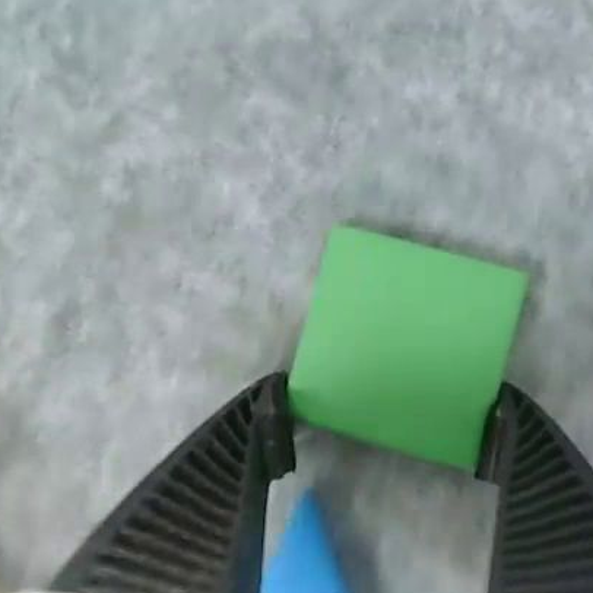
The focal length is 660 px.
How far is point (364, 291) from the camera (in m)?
0.114
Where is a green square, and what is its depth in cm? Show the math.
Pixel: (408, 351)
Endpoints: (377, 445), (431, 248)
Size in the image = sqrt((431 - 377)**2 + (445 - 248)**2) = 204 px
Actual size ~ 3.6 cm
Depth = focal length * actual size / size in the image = 660 * 3.6 / 204 = 11.6 cm
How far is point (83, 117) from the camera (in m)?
0.123
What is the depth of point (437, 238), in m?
0.121
